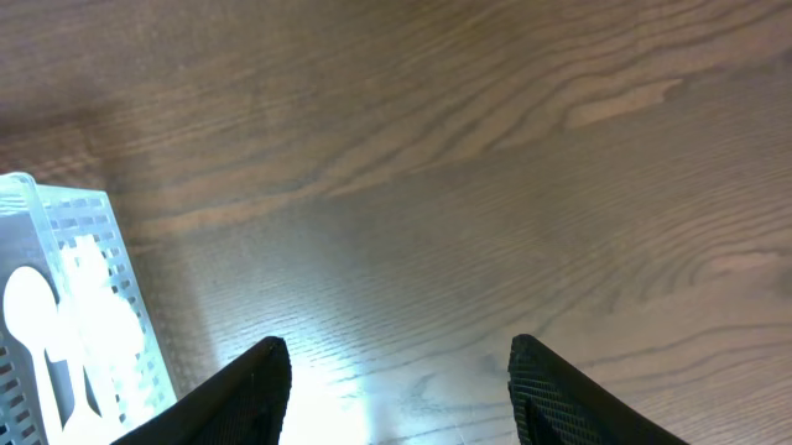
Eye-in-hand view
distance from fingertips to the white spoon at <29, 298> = 37.2 centimeters
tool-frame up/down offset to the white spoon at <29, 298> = down 12.0 centimeters
